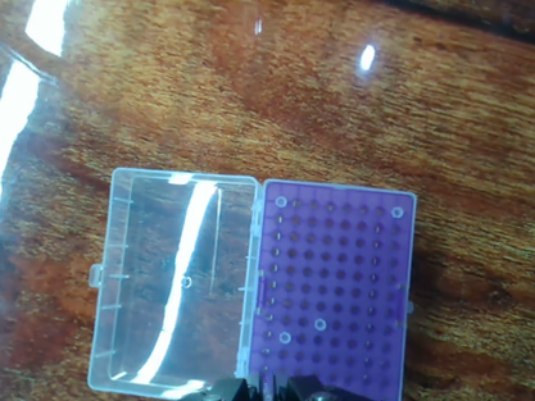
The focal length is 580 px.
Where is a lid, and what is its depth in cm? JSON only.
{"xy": [172, 277], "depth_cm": 35.0}
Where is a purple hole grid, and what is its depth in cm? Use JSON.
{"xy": [338, 232], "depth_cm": 30.8}
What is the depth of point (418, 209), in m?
0.35
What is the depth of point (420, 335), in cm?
35.0
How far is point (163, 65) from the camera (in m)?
0.36
